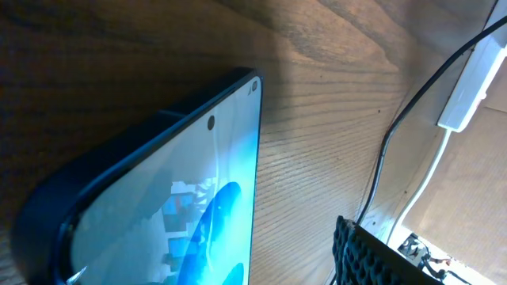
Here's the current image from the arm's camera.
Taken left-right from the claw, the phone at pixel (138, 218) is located 0.029 metres to the left.
